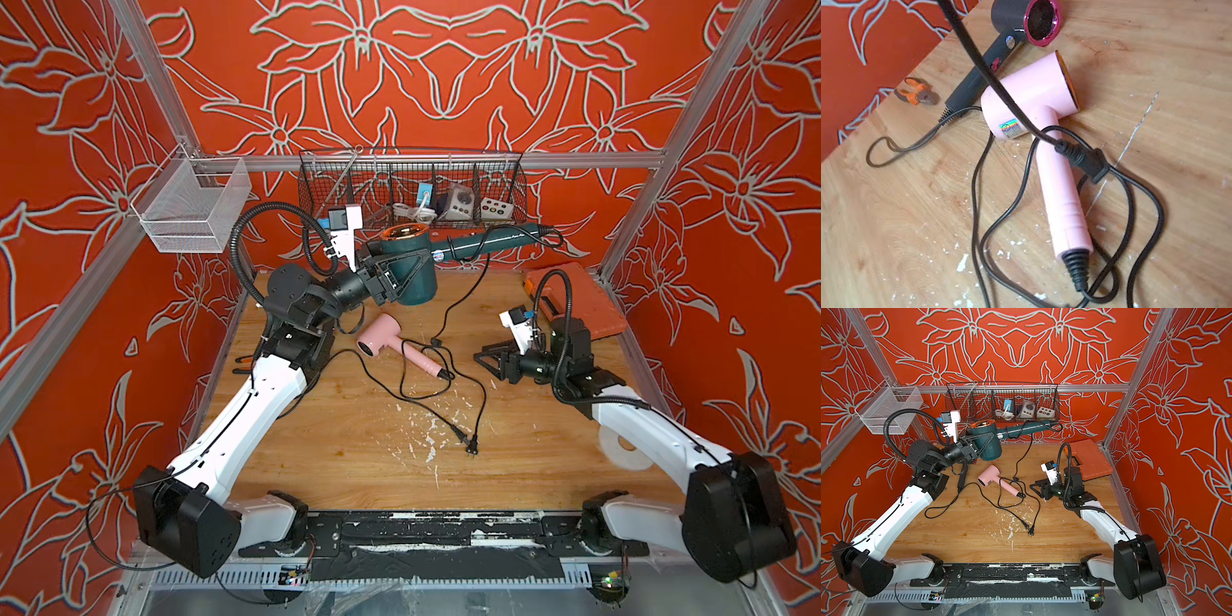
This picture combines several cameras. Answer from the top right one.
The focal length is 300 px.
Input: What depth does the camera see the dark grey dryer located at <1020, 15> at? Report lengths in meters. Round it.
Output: The dark grey dryer located at <1020, 15> sits about 0.47 m away.
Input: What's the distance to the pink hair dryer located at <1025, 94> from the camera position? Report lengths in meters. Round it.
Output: Maybe 0.36 m.
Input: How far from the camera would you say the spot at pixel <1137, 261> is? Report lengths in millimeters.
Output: 267 mm, roughly.
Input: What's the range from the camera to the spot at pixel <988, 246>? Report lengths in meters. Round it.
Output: The camera is 0.34 m from the spot at pixel <988, 246>.
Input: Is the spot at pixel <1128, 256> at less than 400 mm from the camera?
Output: Yes.
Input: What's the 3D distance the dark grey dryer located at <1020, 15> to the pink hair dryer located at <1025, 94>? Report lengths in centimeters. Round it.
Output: Roughly 18 cm.
